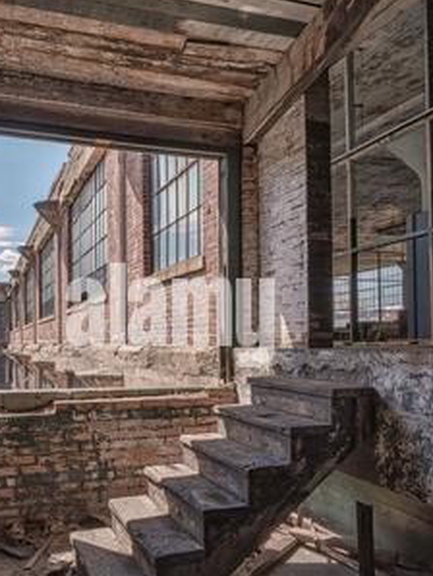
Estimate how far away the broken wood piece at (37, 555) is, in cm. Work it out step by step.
Endpoints: (51, 538), (24, 569)
Real size ≈ 27.9 cm
Apparent size = √((51 - 24)² + (569 - 538)²) = 41 px
Focal length ≈ 510 px
Depth = focal length × real size / apparent size = 510 × 27.9 / 41 = 347.0 cm
